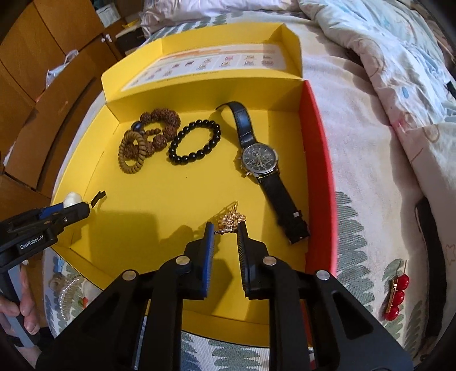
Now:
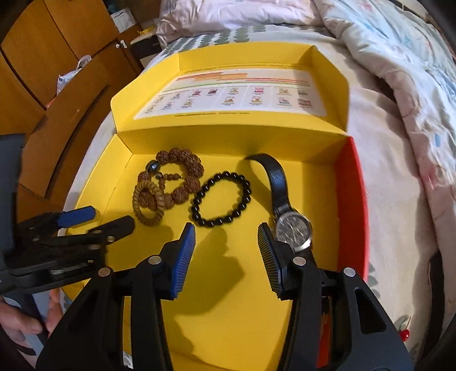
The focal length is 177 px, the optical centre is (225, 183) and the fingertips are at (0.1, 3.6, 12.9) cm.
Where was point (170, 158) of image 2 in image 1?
[152, 117]
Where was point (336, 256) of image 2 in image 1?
[305, 186]
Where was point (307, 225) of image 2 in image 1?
[272, 153]
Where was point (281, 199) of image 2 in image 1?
[247, 133]
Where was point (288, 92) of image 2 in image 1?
[254, 57]
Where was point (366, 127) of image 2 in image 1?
[332, 84]
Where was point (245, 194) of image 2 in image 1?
[215, 134]
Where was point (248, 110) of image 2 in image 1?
[217, 70]
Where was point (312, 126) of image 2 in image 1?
[271, 75]
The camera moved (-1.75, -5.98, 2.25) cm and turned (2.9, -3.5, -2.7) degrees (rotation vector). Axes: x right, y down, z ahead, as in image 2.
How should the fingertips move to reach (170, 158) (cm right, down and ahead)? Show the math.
Match in image 1: (152, 117)
Lens distortion: too large to triangulate
Depth ≈ 23.6 cm
Right of the camera ≈ -7.6 cm
Down from the camera ≈ -3.5 cm
Offset = (right, down, depth) - fingertips = (-7.6, -3.5, 23.6) - (0.1, 3.6, 12.9) = (-7.7, -7.1, 10.7) cm
Would closing now pinch that exact spot? no
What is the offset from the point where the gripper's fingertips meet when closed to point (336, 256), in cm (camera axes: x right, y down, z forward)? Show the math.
Match in image 1: (305, 186)
Lens distortion: too large to triangulate
Depth ≈ 13.9 cm
Right of the camera ≈ 11.0 cm
Down from the camera ≈ 7.2 cm
Offset = (right, down, depth) - fingertips = (11.0, 7.2, 13.9) - (0.1, 3.6, 12.9) = (10.9, 3.6, 1.0) cm
Would closing now pinch that exact spot? no
